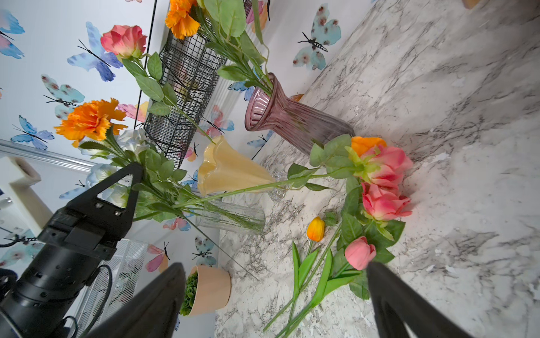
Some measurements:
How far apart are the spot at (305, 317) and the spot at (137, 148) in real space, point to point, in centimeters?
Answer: Roughly 49.7 centimeters in a straight line.
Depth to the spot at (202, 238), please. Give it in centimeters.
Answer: That's 88.7 centimeters.
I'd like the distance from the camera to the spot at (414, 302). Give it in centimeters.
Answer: Roughly 6.9 centimeters from the viewpoint.
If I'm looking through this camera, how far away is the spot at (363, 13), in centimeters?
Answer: Roughly 47.4 centimeters.
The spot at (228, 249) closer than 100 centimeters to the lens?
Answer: Yes
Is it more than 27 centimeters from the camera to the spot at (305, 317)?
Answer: Yes
